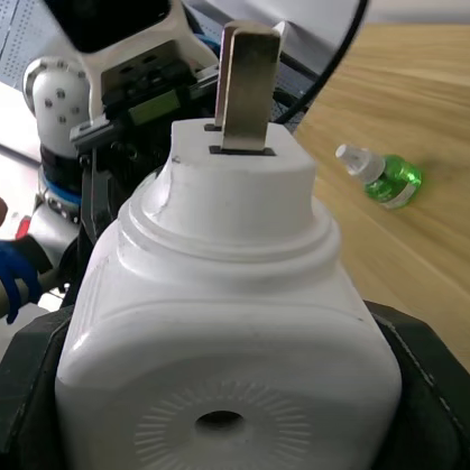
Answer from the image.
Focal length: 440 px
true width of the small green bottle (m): 0.035
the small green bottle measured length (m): 0.080
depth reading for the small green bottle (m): 0.398
